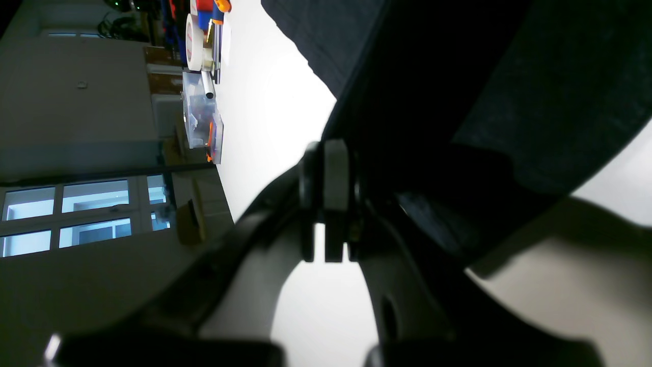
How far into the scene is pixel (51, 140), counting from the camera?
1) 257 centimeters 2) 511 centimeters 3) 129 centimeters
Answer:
1) 257 centimeters
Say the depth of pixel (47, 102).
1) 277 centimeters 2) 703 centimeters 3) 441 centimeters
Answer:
1) 277 centimeters
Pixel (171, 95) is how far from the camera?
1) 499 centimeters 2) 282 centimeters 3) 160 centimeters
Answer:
2) 282 centimeters
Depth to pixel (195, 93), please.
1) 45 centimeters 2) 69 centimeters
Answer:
2) 69 centimeters
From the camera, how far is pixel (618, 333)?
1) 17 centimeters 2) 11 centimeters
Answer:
2) 11 centimeters
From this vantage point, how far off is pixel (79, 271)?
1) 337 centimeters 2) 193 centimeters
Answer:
2) 193 centimeters
